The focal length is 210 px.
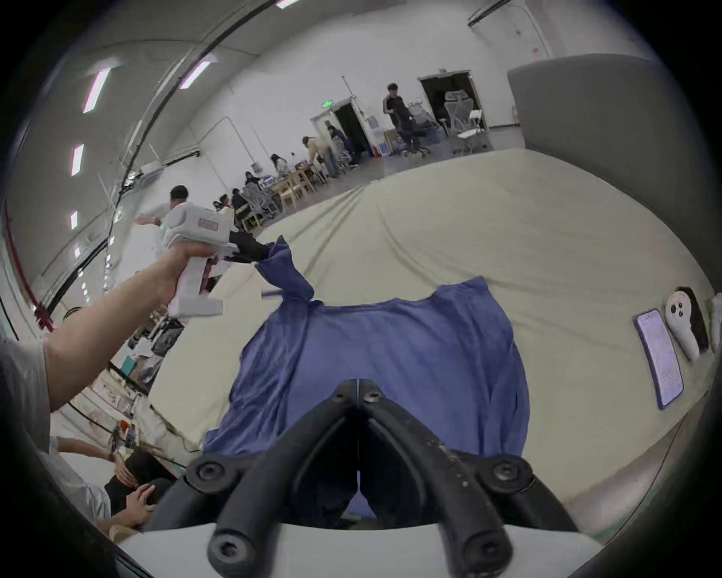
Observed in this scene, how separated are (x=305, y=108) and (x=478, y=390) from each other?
7720 mm

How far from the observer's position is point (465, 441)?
192 mm

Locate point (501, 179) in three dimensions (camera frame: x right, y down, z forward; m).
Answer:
(0.539, -0.421, 0.631)

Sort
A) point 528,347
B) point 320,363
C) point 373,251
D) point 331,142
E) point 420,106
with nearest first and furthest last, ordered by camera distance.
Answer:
1. point 528,347
2. point 320,363
3. point 373,251
4. point 420,106
5. point 331,142

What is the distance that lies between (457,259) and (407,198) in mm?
480

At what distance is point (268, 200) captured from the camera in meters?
4.734

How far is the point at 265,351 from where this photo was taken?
43.9 cm

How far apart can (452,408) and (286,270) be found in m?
0.407

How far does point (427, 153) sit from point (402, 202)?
412.2cm

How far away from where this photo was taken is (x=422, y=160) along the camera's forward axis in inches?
139.79

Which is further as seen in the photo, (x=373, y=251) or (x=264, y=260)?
(x=373, y=251)

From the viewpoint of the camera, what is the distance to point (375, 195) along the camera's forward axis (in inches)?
38.76

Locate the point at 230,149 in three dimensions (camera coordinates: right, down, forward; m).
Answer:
(-4.836, -5.151, 5.808)

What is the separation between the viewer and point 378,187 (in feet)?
3.563

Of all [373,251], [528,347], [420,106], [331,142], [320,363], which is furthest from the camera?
[331,142]

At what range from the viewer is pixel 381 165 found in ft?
15.071

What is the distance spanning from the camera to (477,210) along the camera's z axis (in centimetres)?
53.4

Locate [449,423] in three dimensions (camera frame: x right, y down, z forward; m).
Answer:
(0.110, 0.166, 0.216)

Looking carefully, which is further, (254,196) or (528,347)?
(254,196)

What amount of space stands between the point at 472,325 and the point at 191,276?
1.512 ft

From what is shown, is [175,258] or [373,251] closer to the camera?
[175,258]

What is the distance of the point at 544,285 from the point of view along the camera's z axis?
0.283 metres

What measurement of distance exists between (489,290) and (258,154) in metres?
8.329
